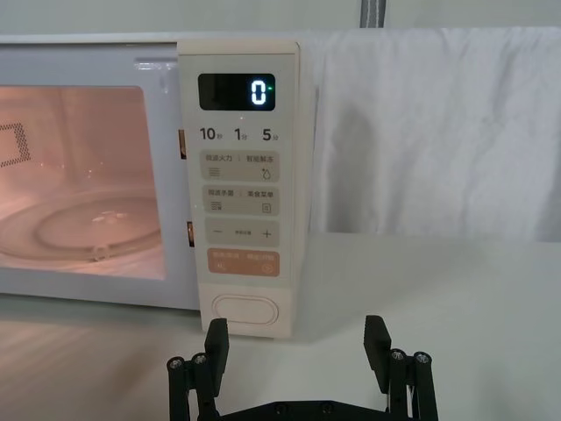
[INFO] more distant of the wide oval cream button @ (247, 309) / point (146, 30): Point (146, 30)
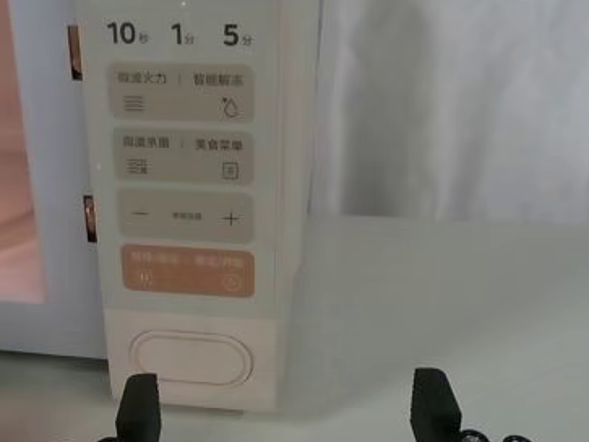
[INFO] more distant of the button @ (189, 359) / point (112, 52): The button @ (189, 359)
